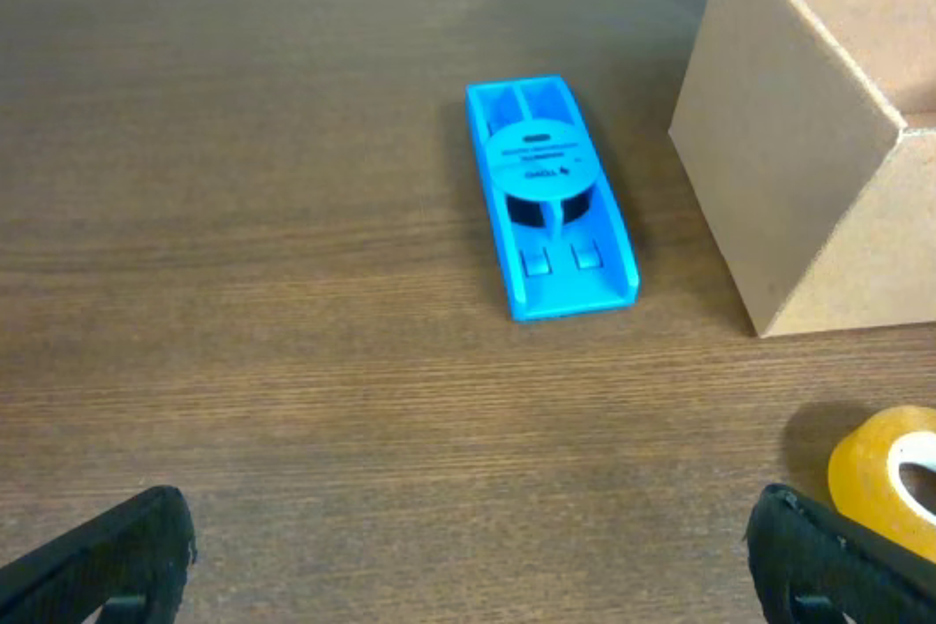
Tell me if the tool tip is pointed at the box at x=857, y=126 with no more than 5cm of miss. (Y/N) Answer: N
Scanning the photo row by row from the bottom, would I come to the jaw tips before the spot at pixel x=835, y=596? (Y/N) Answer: N.
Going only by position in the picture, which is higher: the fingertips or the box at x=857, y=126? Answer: The box at x=857, y=126 is higher in the picture.
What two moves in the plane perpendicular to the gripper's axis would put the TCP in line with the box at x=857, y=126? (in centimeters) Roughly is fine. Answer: Shift 11cm to the right and 5cm up.
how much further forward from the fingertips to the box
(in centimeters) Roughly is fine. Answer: About 10cm along the axis.
